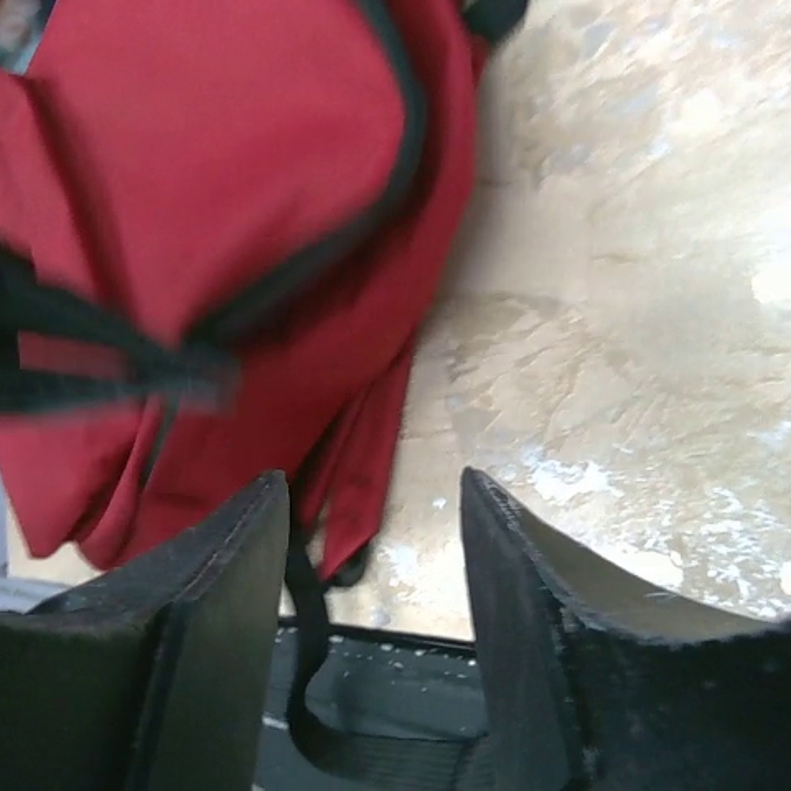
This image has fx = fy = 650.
### how far sideways is the red strap at [361, 460] from the tool tip
Give it in mm.
Left: 8 millimetres.

### Moving forward 60 millimetres along where it's aimed, does the hand stay short of the red strap at [361, 460]?
a: Yes
b: No
a: Yes

